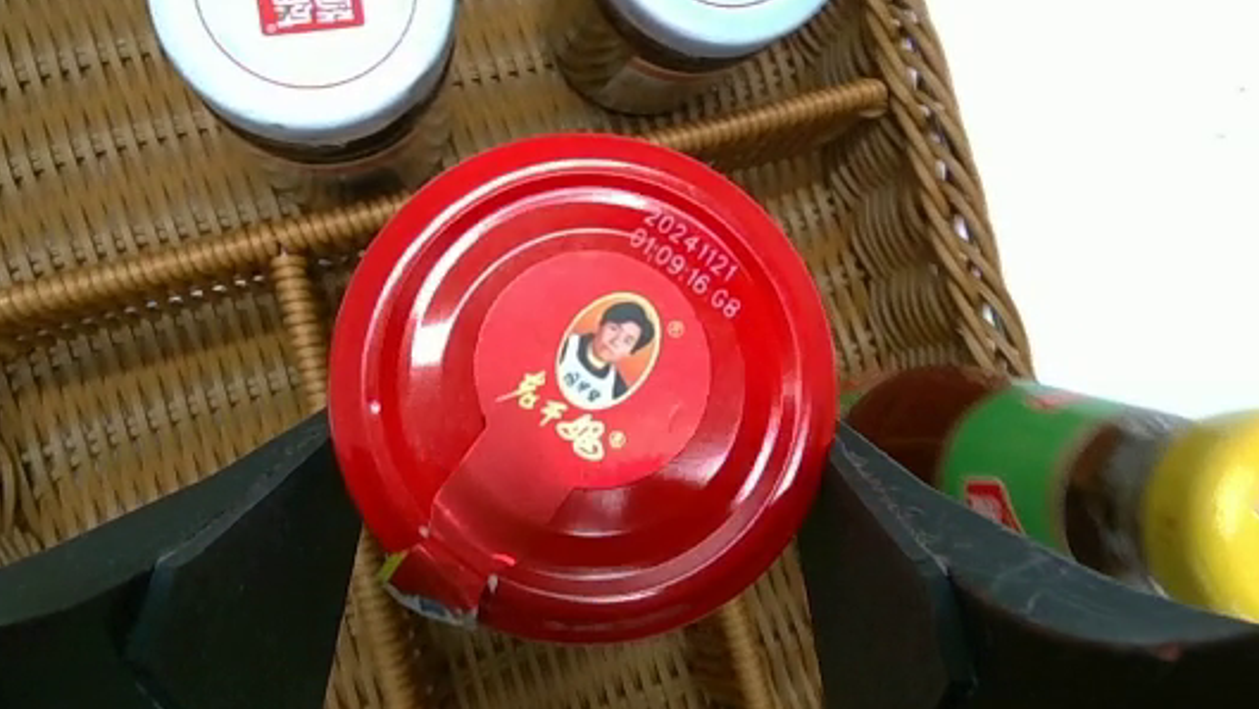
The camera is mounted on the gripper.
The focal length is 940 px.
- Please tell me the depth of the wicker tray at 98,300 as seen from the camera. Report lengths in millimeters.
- 220 millimeters
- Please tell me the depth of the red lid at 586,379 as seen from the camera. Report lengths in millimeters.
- 119 millimeters
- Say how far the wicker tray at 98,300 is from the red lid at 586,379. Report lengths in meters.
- 0.157 meters
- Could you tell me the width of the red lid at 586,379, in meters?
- 0.067 meters
